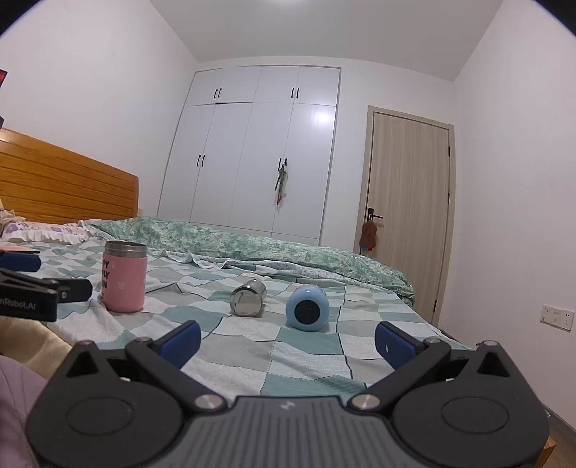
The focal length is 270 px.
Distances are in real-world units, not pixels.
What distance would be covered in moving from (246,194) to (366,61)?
197.8cm

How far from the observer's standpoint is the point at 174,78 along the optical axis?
2.192 metres

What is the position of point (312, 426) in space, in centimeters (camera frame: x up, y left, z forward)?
(-3.4, -0.5, 4.8)

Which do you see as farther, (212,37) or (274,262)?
(212,37)

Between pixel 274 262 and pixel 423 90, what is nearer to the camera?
pixel 274 262

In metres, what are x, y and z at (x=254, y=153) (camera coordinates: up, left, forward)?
(1.012, 0.343, 2.400)

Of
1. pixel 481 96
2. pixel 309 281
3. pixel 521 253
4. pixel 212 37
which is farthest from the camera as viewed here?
pixel 212 37

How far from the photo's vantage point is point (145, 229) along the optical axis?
1.360m

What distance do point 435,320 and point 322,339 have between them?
7.299ft

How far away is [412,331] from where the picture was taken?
46.4cm

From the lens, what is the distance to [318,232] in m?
2.332

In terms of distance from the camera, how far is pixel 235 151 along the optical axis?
2.427 m

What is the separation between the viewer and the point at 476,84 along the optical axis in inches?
62.32

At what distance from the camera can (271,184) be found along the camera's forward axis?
7.811 ft

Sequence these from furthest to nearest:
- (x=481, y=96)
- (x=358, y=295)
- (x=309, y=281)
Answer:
(x=481, y=96) → (x=309, y=281) → (x=358, y=295)

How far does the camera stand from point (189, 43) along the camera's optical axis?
212.9 centimetres

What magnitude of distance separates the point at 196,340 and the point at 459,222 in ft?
8.352

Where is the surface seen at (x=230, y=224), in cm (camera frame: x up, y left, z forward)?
(32.9, 55.4, 244.6)

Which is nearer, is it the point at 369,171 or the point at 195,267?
the point at 195,267

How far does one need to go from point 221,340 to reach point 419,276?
2.238 metres

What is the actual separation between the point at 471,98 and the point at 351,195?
158.9 cm

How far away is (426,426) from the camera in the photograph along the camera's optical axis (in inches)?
1.69

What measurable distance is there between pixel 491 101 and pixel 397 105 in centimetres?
99.7
